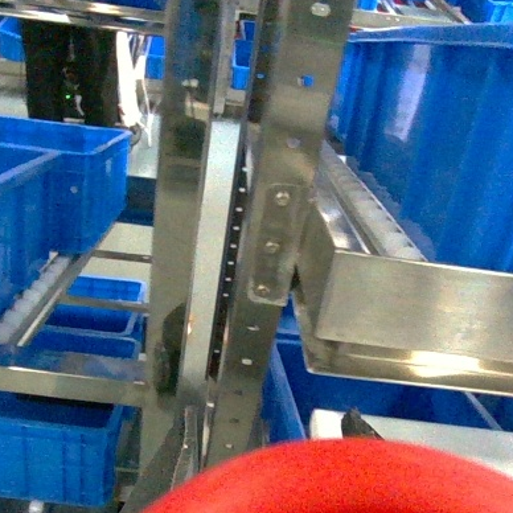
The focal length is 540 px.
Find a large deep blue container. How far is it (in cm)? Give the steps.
Position in the image: (493, 127)
Endpoints: (487, 25), (487, 267)
Size in the image = 267 - 25 = 242 px
Actual size ~ 15.9 cm
Distance from the camera = focal length * actual size / size in the image = 540 * 15.9 / 242 = 35.5 cm
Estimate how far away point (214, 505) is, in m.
0.067
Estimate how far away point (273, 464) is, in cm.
7.1
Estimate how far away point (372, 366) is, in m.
0.427
